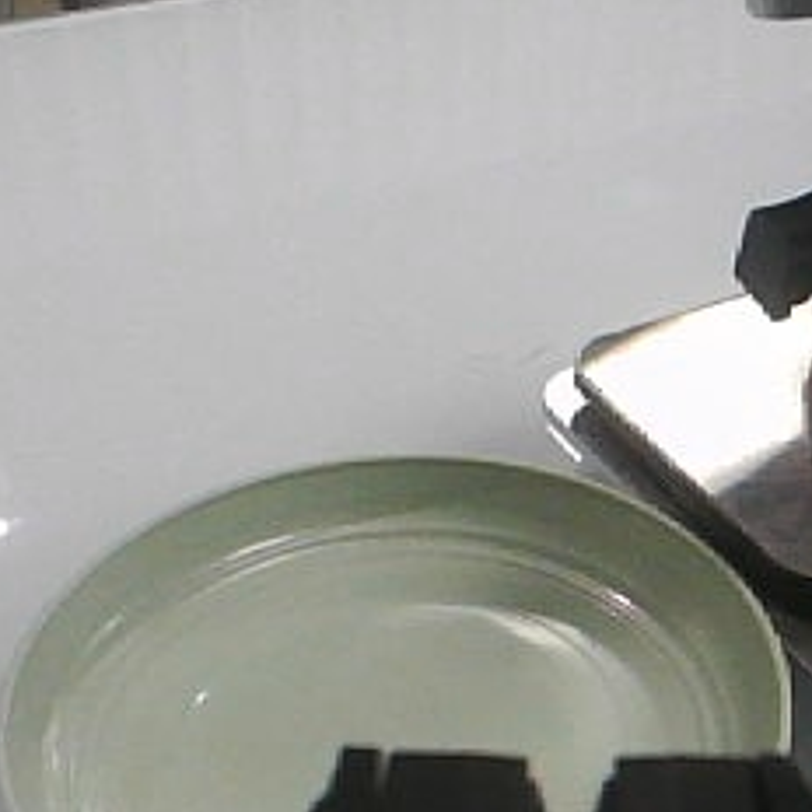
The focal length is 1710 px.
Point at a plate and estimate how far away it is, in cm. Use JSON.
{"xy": [383, 600], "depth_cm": 49.4}
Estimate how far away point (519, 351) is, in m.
0.625
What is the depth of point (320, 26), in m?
0.881
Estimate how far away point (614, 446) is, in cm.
52.7
